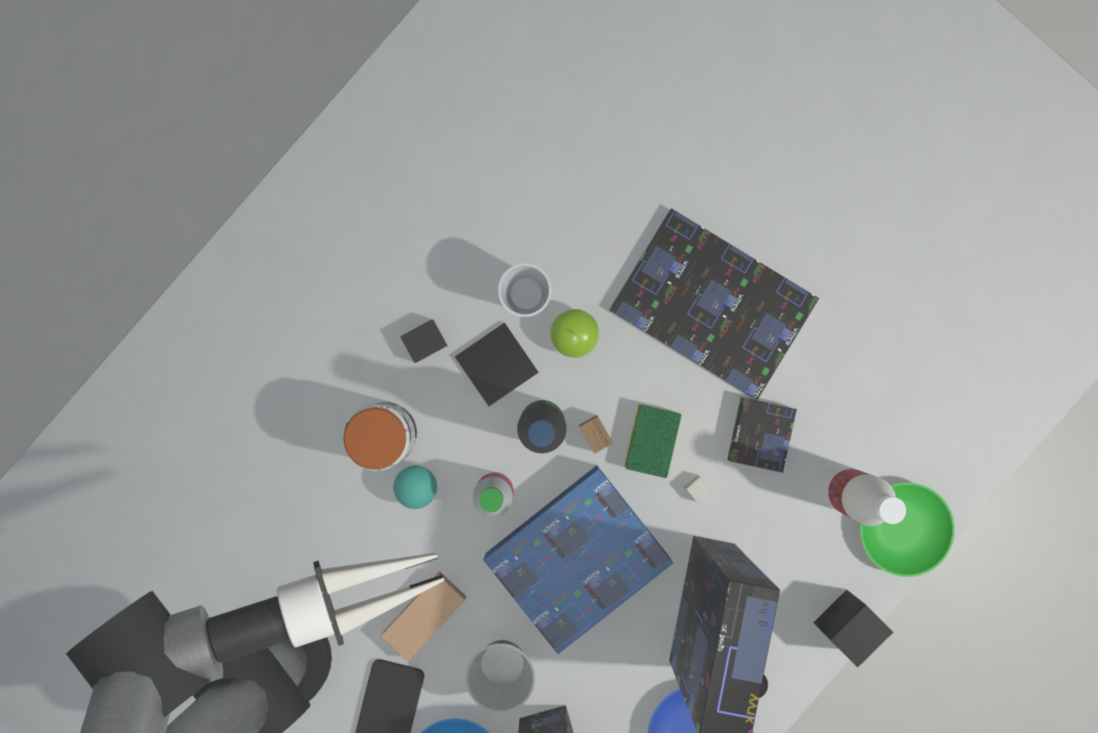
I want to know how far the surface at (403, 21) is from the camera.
About 1.62 m.
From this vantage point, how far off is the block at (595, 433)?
About 1.58 m.
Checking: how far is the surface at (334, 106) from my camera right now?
About 1.62 m.
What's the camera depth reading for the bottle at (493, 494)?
About 1.52 m.
